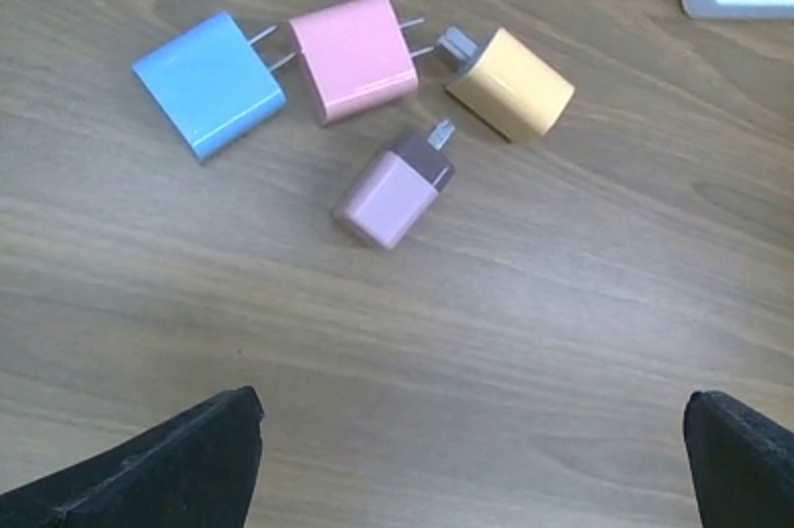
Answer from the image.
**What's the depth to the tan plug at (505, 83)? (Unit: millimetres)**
That's 325 millimetres.

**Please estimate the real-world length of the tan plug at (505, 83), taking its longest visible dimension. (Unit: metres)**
0.059 metres or so.

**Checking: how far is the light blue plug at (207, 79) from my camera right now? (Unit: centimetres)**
The camera is 29.7 centimetres from the light blue plug at (207, 79).

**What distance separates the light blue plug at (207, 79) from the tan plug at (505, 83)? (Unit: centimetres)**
~11.7 centimetres

